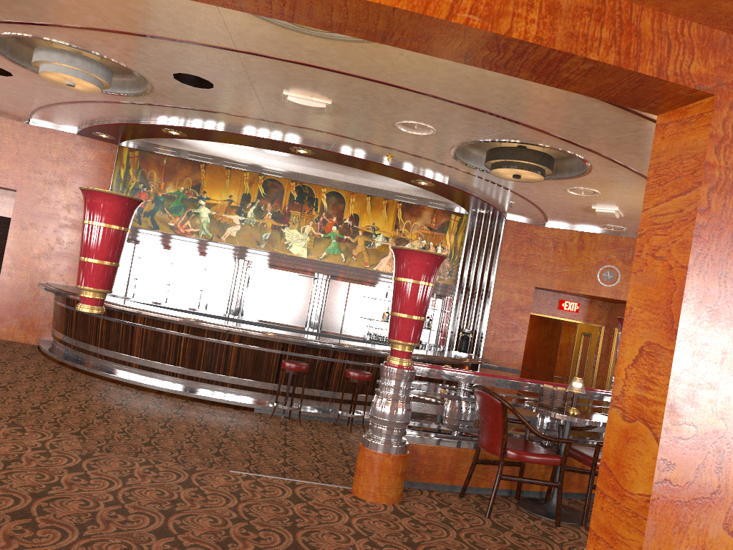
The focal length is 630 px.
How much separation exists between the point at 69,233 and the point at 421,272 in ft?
27.7

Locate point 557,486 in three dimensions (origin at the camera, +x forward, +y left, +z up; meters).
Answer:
(4.19, -1.26, -1.34)

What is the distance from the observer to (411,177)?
9.22 m

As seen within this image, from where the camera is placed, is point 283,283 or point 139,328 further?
point 283,283

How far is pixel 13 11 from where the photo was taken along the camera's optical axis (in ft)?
18.3

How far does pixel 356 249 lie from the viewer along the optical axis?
448 inches

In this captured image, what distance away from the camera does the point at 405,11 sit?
1778 millimetres

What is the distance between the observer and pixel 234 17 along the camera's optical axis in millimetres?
4868

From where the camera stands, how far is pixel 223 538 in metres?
3.04

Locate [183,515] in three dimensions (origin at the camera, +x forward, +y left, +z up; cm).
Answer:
(324, 93, -118)

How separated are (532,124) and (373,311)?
238 inches

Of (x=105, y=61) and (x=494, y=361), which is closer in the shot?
(x=105, y=61)

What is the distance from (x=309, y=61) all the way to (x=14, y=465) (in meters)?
3.83

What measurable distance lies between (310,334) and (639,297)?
9119 mm

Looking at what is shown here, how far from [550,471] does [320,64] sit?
152 inches

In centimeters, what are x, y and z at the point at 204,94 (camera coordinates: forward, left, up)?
(708, 181, 211)

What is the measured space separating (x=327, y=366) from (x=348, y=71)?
13.6 feet

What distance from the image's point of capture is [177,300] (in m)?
11.2

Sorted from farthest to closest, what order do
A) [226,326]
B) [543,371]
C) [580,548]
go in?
1. [543,371]
2. [226,326]
3. [580,548]

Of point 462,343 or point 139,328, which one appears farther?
point 462,343

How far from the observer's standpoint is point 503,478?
414 centimetres

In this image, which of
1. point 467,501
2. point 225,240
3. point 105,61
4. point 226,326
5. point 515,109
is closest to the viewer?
point 467,501

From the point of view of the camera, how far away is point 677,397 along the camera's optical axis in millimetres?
1948
